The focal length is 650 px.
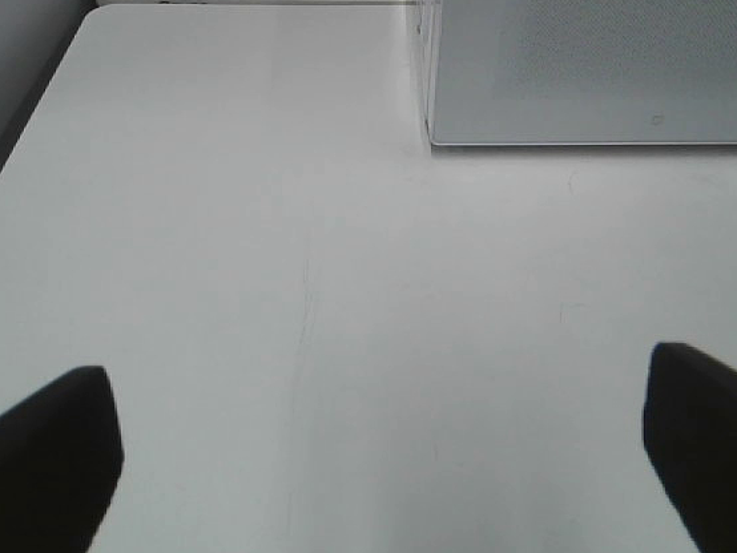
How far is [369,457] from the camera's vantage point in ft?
1.291

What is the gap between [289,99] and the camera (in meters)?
0.626

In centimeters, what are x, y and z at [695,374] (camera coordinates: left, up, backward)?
(-5.2, -1.5, -10.5)

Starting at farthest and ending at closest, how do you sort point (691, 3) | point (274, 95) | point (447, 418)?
1. point (274, 95)
2. point (691, 3)
3. point (447, 418)

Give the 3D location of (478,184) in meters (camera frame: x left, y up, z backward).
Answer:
(-0.091, 0.077, -0.541)

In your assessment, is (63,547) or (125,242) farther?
(125,242)

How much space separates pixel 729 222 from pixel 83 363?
480 millimetres

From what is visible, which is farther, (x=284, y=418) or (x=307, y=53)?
(x=307, y=53)

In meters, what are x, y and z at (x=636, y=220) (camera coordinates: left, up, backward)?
(-0.210, 0.044, -0.509)

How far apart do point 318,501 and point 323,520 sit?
0.036 ft

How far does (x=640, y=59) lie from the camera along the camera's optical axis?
0.488 meters

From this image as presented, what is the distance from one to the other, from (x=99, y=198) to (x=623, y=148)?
0.445 meters

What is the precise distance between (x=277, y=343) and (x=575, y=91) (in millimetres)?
303

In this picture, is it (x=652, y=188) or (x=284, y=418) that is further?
(x=652, y=188)

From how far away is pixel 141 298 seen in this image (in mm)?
476

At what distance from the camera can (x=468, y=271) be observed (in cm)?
48.2

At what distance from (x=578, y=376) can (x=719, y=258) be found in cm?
15.8

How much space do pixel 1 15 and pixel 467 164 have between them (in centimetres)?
51.5

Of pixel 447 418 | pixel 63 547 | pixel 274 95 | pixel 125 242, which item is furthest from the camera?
pixel 274 95

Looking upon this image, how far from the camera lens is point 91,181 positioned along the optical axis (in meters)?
0.558

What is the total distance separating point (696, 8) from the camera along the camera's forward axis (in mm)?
456

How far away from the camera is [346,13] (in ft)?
2.389

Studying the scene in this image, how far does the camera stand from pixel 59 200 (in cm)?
54.4
